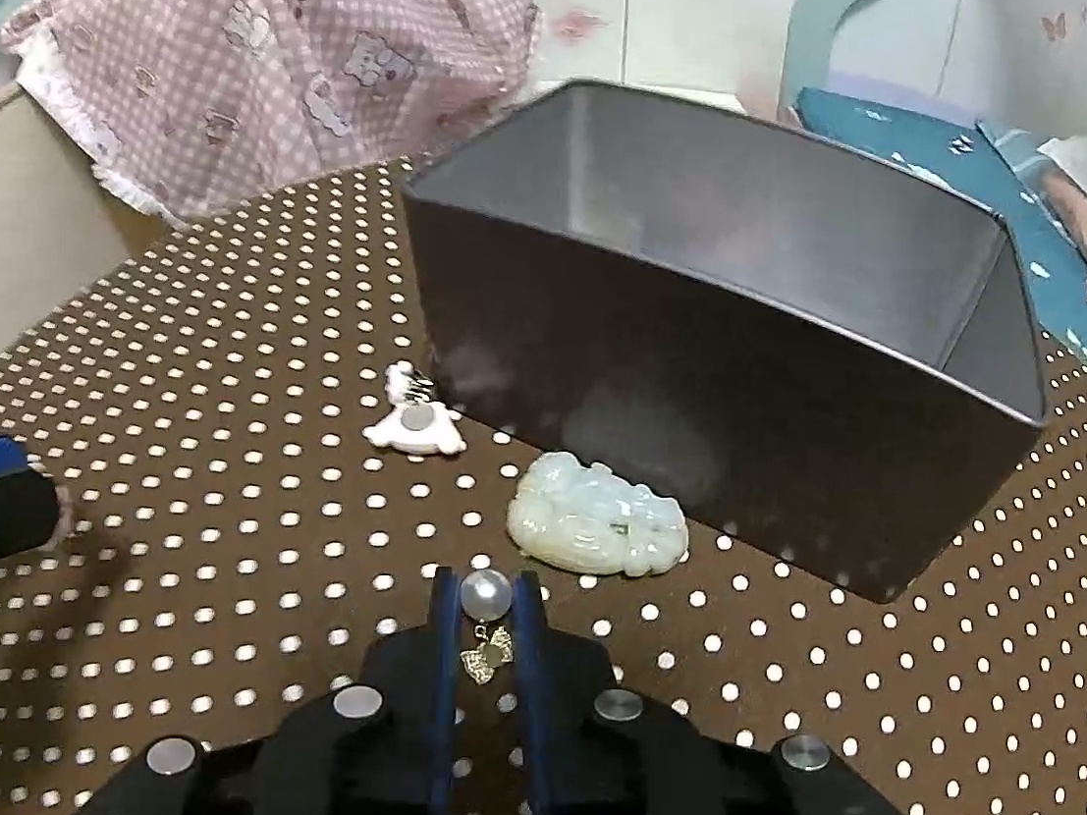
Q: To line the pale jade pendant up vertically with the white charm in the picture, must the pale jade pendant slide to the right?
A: No.
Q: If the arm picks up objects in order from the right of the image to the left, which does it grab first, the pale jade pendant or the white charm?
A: The pale jade pendant.
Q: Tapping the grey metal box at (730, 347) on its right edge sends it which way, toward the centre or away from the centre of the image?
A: Toward the centre.
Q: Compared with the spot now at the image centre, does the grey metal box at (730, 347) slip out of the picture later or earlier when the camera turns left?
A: Earlier.
